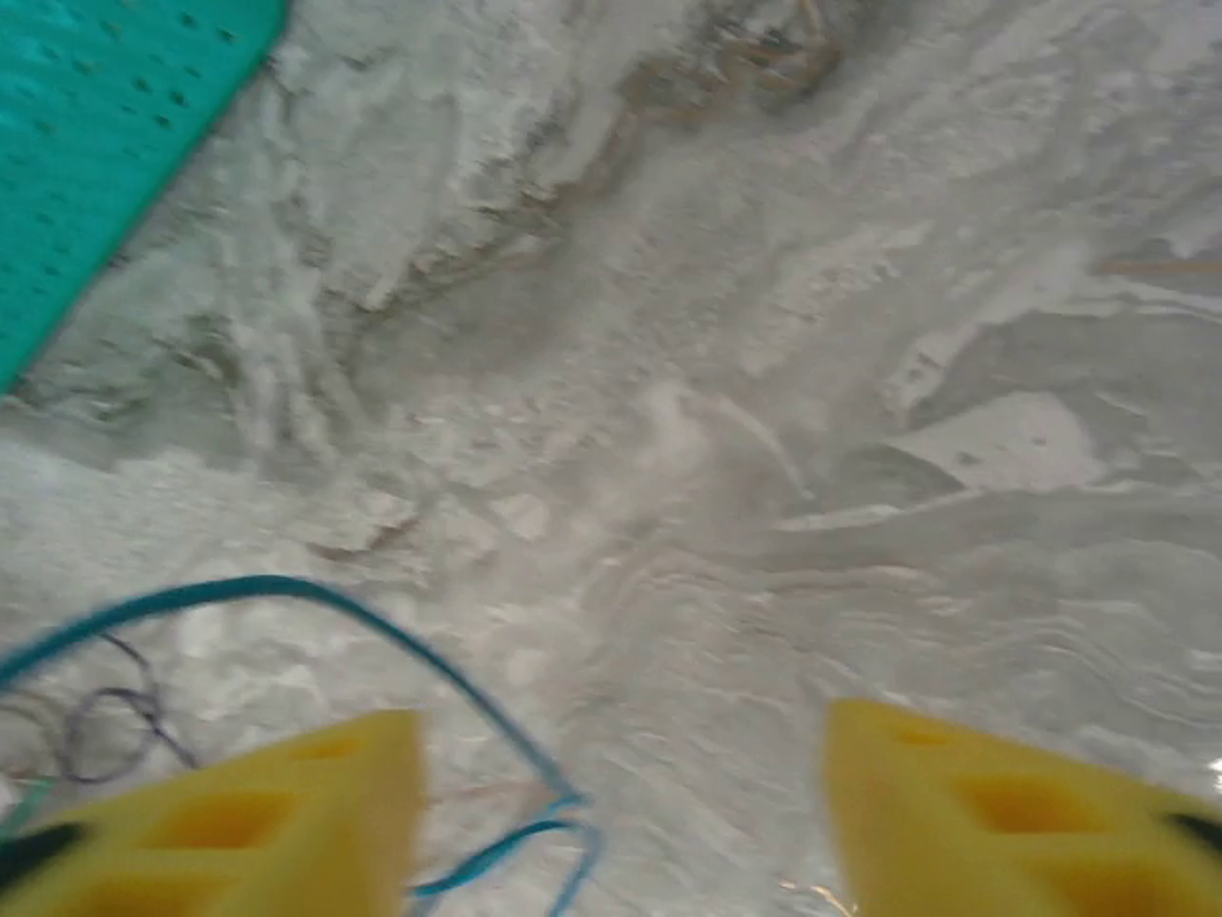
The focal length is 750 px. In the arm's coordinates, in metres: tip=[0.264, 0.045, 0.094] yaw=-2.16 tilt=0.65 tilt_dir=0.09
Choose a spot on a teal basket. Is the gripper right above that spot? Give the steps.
Teal basket: at (111, 85)
Going straight down, the gripper lands at: (774, 632)
Gap right in the picture ≈ -0.154 m
Gap up in the picture ≈ 0.138 m
Picture right, in the arm's axes = (cos(yaw), sin(yaw)) = (cos(-2.16), sin(-2.16)) = (-0.556, -0.831)
Picture up, in the arm's axes = (-sin(yaw), cos(yaw)) = (0.831, -0.556)
Move = gap right * picture right + gap up * picture up = -0.154 * (-0.556, -0.831) + 0.138 * (0.831, -0.556) = (0.200, 0.051) m
New position = tip + move = (0.264, 0.045) + (0.200, 0.051) = (0.464, 0.096) m
Length of the move = sqrt(0.200^2 + 0.051^2) = 0.206 m
Lined up (within 0.02 m)? 0.206 >= 0.02, so no
